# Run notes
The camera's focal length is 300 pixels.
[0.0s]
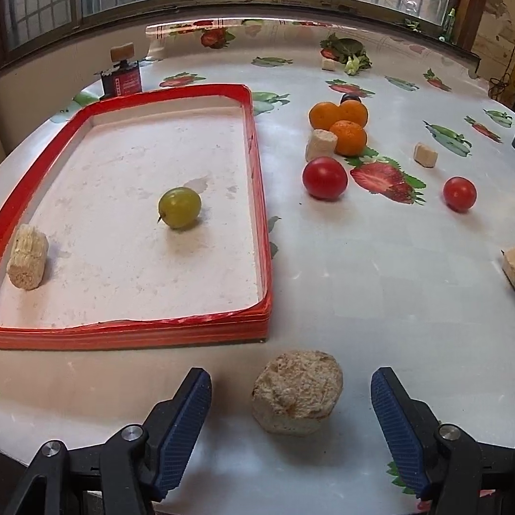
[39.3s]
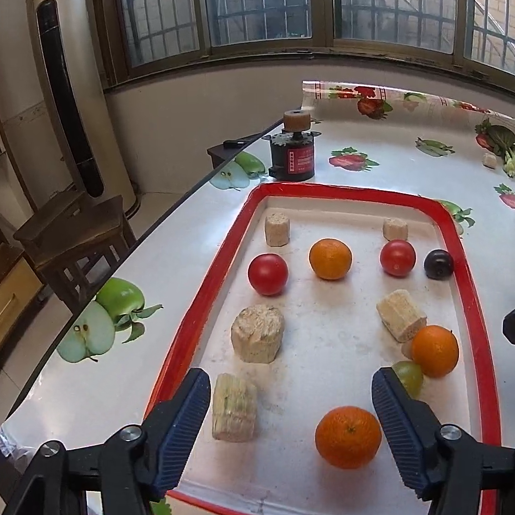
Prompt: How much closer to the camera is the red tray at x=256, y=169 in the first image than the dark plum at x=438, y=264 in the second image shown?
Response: 0.051 m

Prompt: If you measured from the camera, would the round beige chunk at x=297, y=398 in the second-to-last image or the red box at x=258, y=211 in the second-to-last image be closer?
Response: the round beige chunk

